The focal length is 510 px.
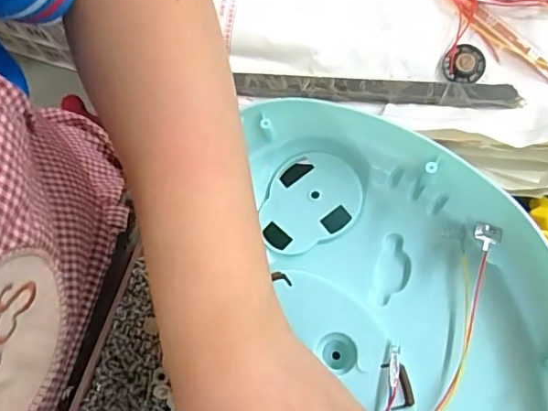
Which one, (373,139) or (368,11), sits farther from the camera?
(368,11)

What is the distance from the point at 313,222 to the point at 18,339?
157 mm

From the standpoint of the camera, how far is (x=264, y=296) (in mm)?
213

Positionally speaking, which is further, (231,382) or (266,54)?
(266,54)

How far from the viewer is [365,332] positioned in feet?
0.89

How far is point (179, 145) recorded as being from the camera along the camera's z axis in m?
0.21

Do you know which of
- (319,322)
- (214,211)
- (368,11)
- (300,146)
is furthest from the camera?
(368,11)

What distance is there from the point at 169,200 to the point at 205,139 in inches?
1.15

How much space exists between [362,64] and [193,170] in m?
0.20

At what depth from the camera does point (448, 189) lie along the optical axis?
0.28m

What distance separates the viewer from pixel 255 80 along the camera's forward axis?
1.198 feet

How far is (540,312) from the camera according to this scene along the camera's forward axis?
252 millimetres

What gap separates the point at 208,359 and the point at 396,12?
0.901ft

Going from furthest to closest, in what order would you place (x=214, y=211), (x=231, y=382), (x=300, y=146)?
(x=300, y=146), (x=214, y=211), (x=231, y=382)

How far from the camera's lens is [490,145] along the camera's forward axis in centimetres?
30.8

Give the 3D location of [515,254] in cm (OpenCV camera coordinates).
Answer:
(12.5, 2.6, 26.2)

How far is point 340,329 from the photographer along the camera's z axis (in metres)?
0.27

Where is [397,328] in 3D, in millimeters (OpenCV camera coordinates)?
(65, 65, 271)

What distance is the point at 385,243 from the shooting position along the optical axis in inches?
11.49

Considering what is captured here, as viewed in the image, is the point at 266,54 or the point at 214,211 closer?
the point at 214,211

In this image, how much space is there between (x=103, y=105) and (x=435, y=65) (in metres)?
0.23

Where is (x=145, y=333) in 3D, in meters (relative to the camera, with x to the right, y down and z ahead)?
(-0.079, 0.078, 0.318)

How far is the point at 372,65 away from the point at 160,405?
0.26 metres
